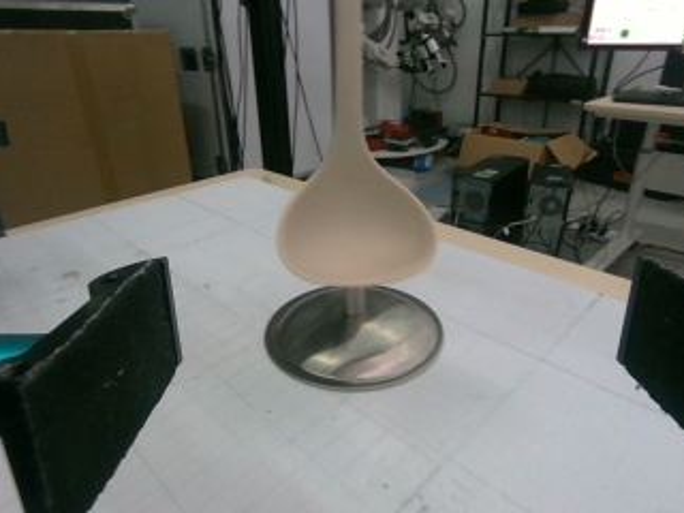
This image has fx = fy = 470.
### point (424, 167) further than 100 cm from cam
yes

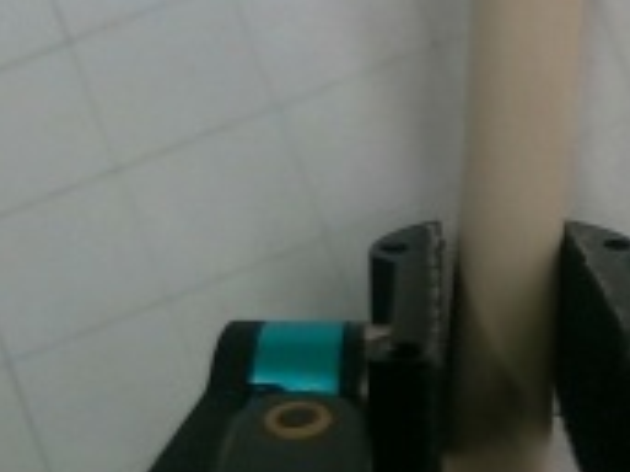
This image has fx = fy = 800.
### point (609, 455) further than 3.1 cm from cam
yes

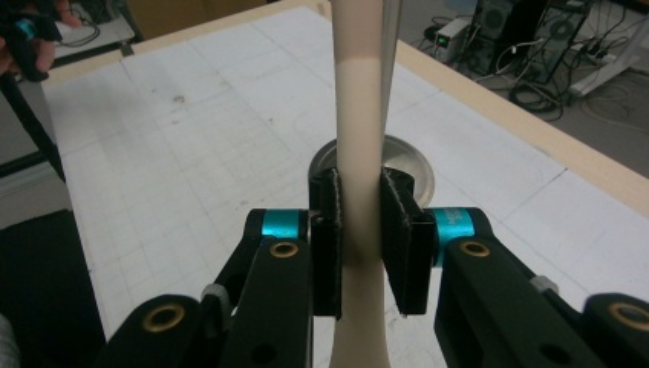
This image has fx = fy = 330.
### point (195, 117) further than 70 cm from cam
no

